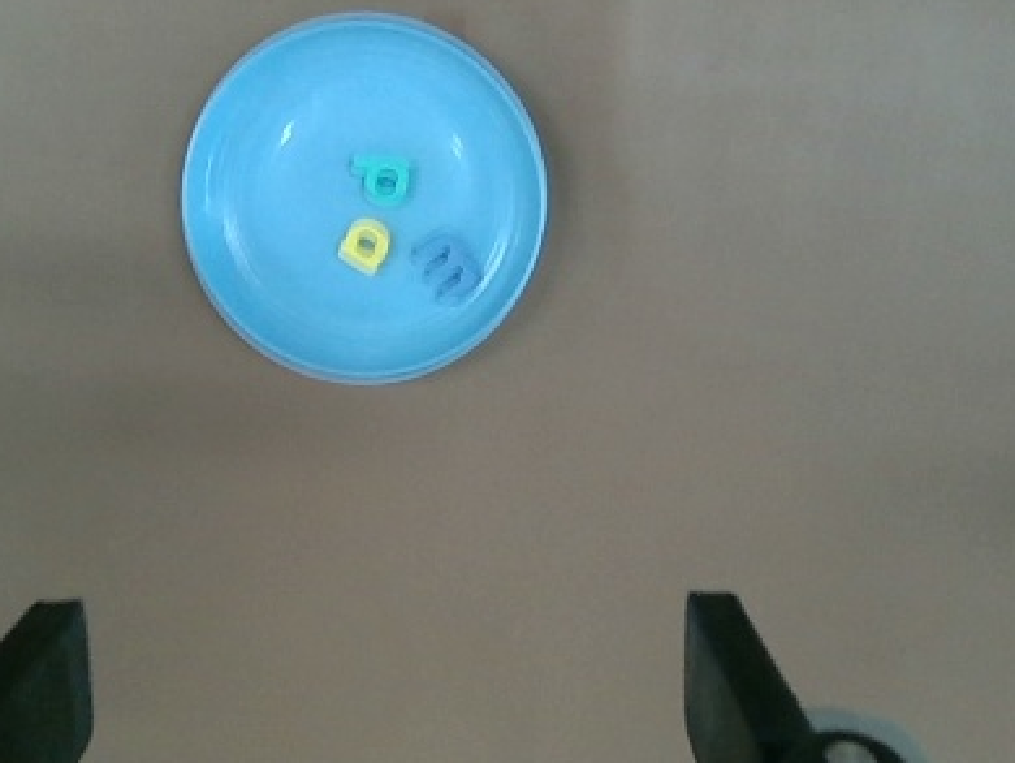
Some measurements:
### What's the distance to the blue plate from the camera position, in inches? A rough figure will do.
22 inches

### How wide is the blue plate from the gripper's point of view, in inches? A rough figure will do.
8 inches

